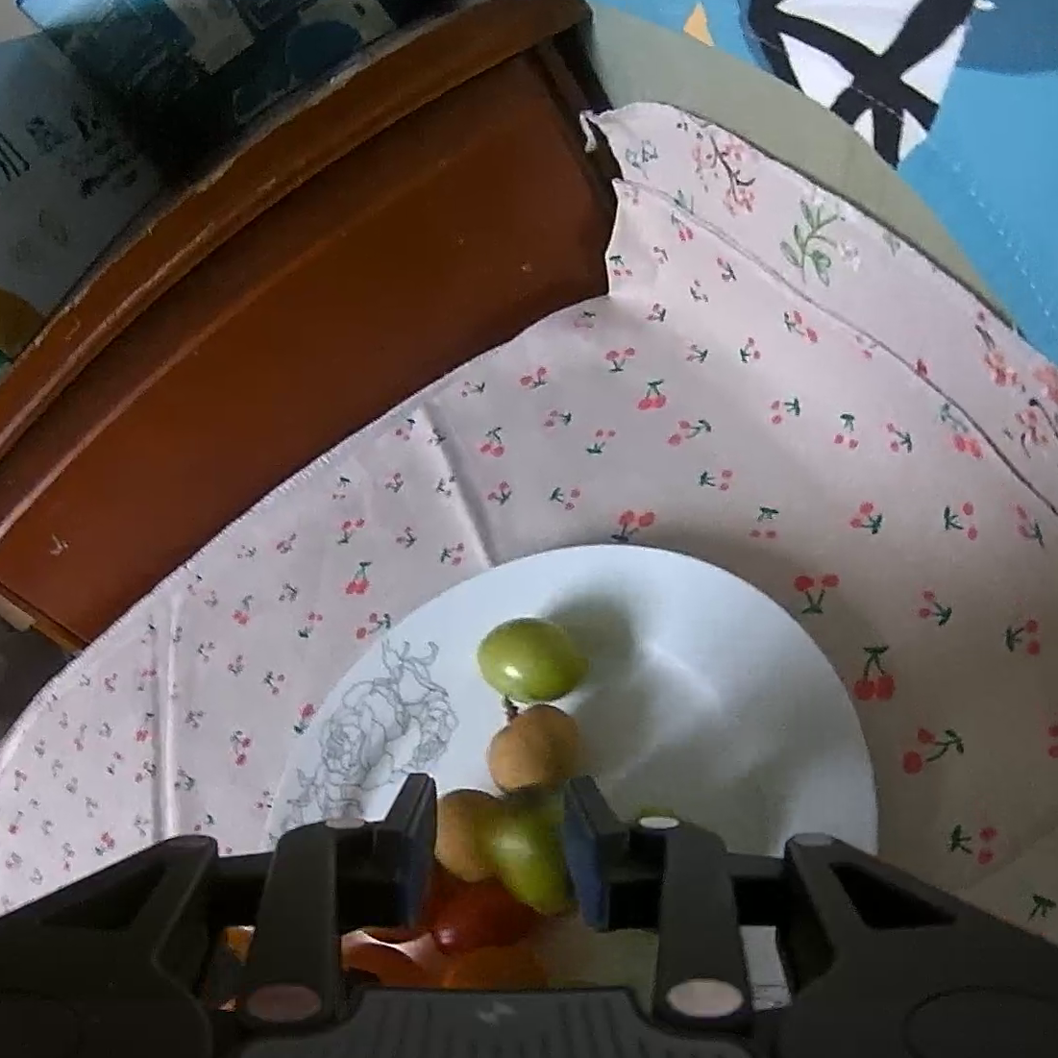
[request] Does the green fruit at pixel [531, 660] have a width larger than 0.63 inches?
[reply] Yes.
